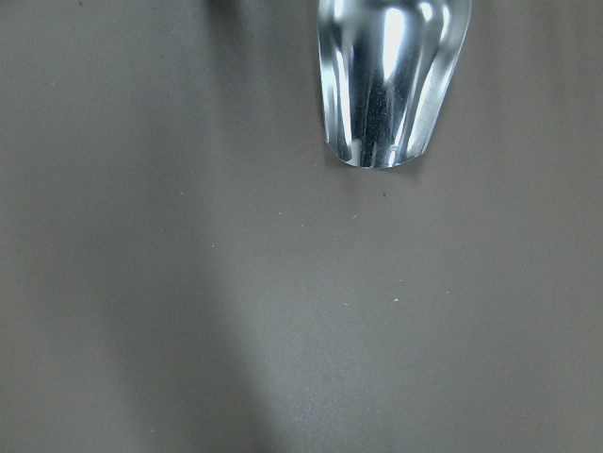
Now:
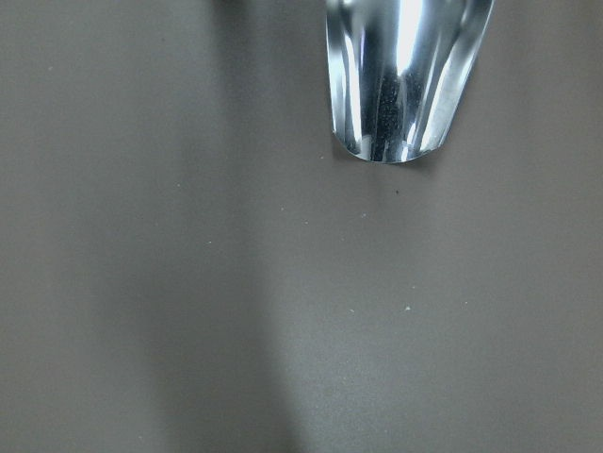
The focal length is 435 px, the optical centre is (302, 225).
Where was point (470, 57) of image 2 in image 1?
[448, 73]
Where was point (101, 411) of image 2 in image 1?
[110, 407]
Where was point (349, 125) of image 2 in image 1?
[340, 133]
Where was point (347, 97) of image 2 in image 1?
[338, 107]
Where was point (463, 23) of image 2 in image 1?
[441, 41]
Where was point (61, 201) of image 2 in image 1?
[68, 209]
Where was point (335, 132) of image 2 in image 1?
[328, 141]
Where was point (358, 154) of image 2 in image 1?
[349, 160]
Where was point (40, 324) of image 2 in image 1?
[49, 327]
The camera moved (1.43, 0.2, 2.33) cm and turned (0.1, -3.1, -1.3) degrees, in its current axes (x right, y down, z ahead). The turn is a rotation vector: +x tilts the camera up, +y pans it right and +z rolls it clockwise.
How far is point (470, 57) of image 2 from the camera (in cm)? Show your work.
Match in image 1: (448, 73)
Lens distortion: small
Corrected for the turn = (448, 73) rotated by (-0.1, 3.1, 1.3) degrees = (478, 74)
Shift in y = 74 - 57 = 17 px
Pixels from centre = 74 - 225 = -151 px
Depth = (focal length * move down - pixels from centre * move ahead) / shift = (435 * 0.2 - (-151) * 2.33) / 17 = (87 - (-351.83)) / 17 = 438.83 / 17 = 25.8 cm
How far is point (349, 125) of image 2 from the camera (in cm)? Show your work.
Match in image 1: (340, 133)
Lens distortion: small
Corrected for the turn = (340, 133) rotated by (-0.1, 3.1, 1.3) degrees = (366, 134)
Shift in x = 366 - 349 = 17 px
Pixels from centre = 366 - 302 = 64 px
Depth = (focal length * move right - pixels from centre * move ahead) / shift = (435 * 1.43 - 64 * 2.33) / 17 = (622.05 - 149.12) / 17 = 472.93 / 17 = 27.8 cm
